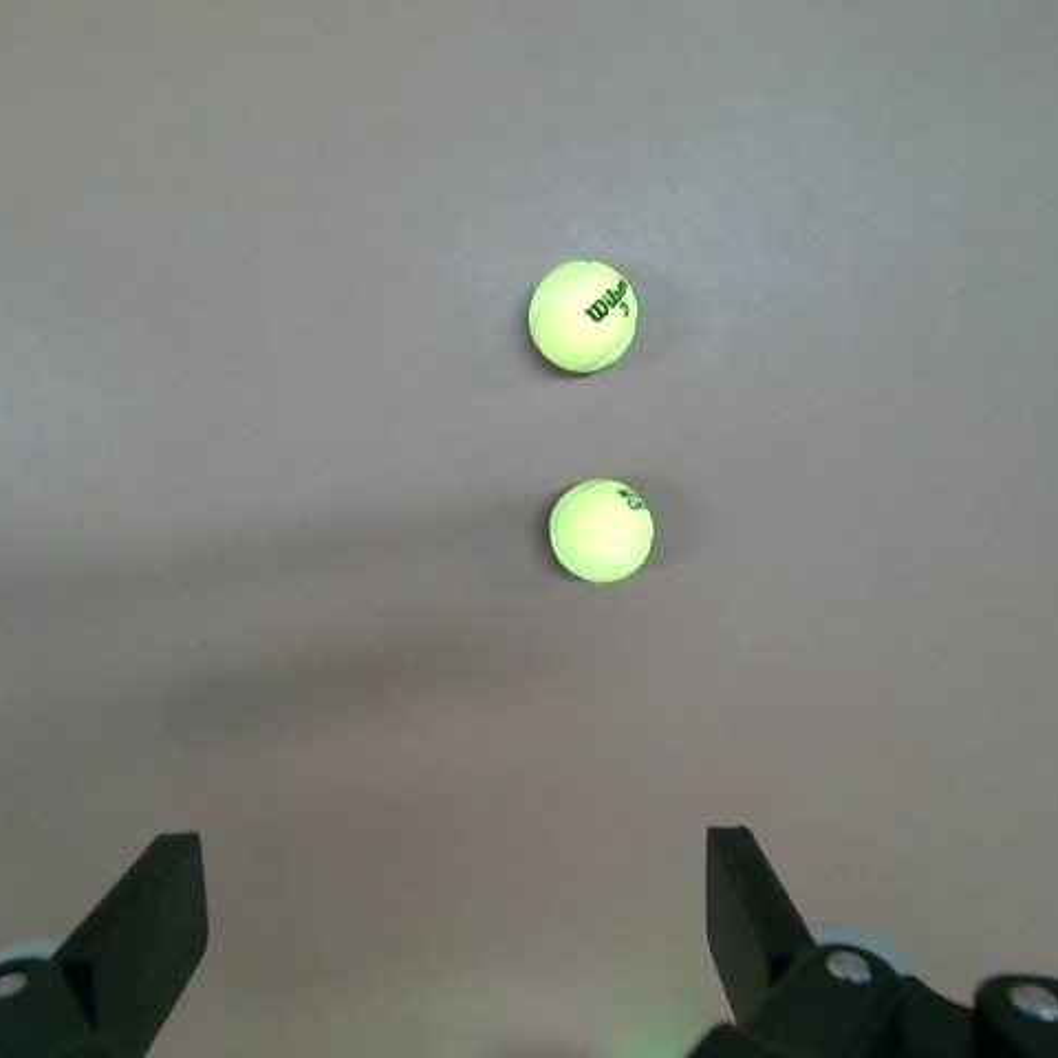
What's the z-distance of the tennis ball @ column 583, row 318 from the camera, in cm? 51.1 centimetres, roughly.
How much jaw opening does the tennis ball @ column 583, row 318 require, in cm? 6.5 centimetres or so.
